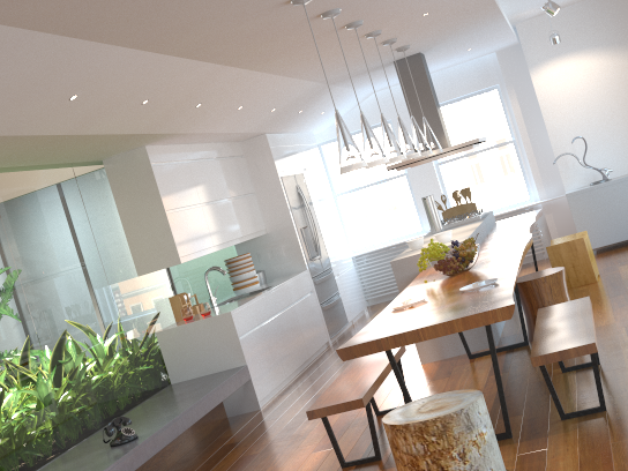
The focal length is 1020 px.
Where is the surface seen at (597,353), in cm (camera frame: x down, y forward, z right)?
(71, 626, 170)

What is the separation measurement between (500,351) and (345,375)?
181cm

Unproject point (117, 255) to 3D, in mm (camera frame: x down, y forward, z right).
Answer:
(159, 7967, -1547)

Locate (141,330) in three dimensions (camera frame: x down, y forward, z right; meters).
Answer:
(0.75, 8.00, -1.36)

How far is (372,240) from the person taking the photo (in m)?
13.0

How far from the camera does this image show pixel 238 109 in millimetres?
8552

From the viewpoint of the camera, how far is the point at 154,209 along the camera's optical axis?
8.11 m

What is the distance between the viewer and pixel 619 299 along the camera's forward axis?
8.24m

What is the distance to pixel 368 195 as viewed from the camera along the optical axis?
42.6ft

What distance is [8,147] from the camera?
590cm

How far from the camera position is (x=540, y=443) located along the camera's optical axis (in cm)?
499

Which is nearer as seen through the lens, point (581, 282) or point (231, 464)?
point (231, 464)

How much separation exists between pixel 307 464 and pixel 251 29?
8.44 feet

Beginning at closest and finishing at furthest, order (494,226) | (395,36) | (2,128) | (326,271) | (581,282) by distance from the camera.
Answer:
(2,128)
(395,36)
(581,282)
(494,226)
(326,271)

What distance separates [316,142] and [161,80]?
6632 millimetres

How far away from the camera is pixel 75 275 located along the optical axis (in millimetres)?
7241

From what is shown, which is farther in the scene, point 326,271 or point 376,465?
point 326,271

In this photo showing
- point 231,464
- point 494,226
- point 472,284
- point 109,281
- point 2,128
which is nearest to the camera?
point 2,128

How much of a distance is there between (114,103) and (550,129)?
267 inches

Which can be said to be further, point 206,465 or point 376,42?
point 376,42

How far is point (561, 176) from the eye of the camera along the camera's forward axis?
38.6 feet

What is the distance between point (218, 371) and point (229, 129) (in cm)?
223

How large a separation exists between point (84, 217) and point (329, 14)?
2571mm
